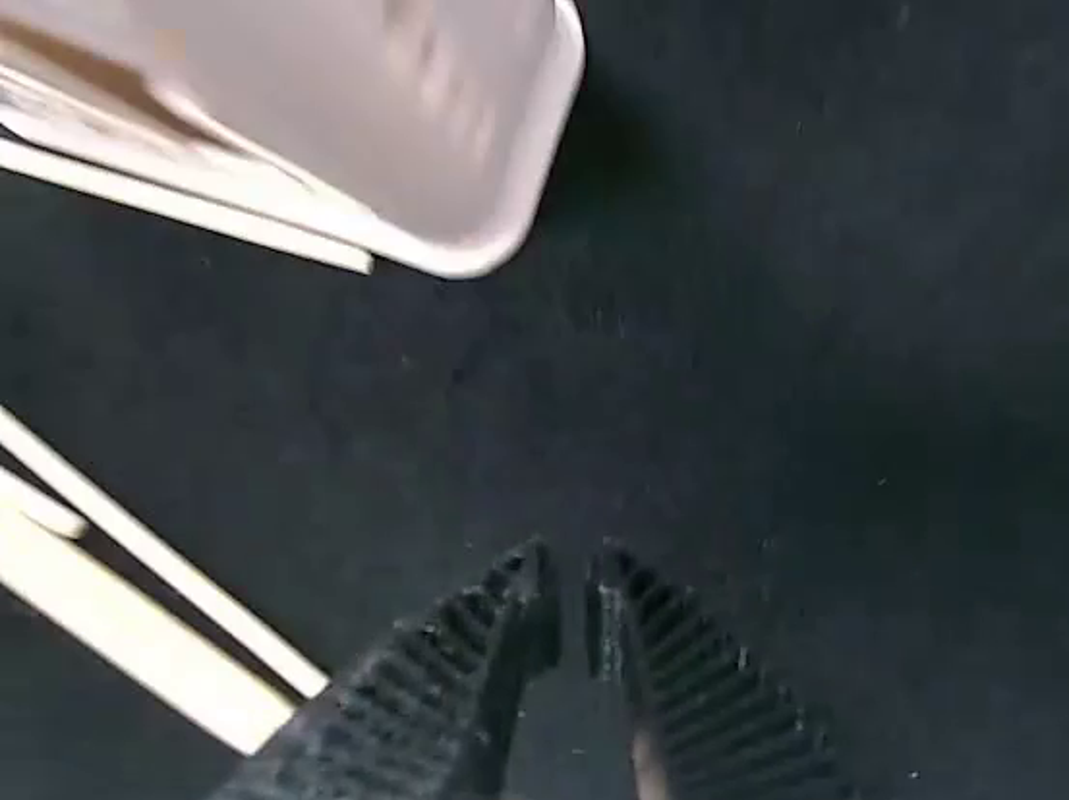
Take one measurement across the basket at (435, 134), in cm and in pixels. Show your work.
Actual size ~ 13.5 cm
Opposite edges: (18, 139), (559, 139)
Apparent size = 559 - 18 = 541 px
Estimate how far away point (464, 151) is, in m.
0.179
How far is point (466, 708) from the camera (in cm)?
9.9
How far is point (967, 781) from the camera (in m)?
0.206
